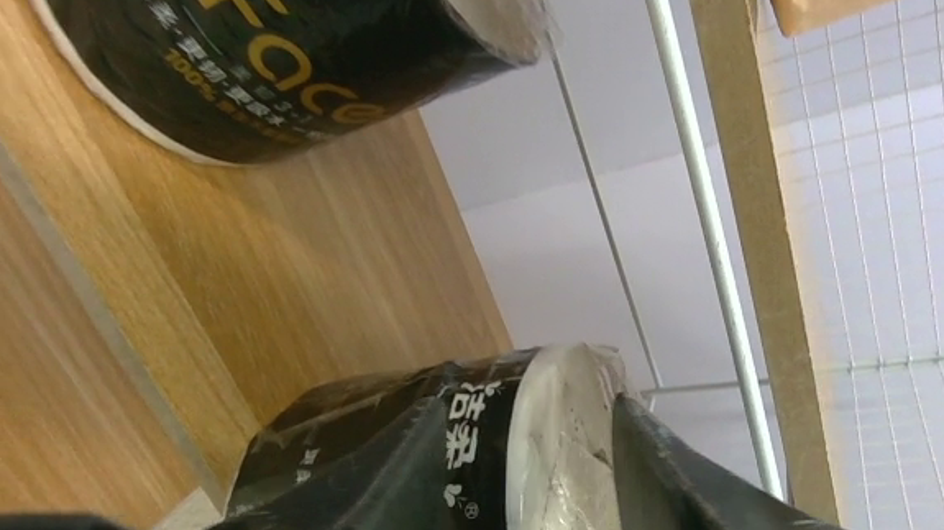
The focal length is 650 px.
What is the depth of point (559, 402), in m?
0.161
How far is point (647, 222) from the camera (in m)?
0.492
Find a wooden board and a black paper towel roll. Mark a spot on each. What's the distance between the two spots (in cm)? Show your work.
Wooden board: at (255, 286), depth ≈ 21.3 cm
Black paper towel roll: at (245, 45), depth ≈ 15.5 cm
Offset in the image plane ≈ 5.9 cm
Depth offset = 21.3 − 15.5 = 5.8 cm
Distance = √(offset in the image plane² + depth offset²) = √(5.9² + 5.8²) = 8.3 cm
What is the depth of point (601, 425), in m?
0.174
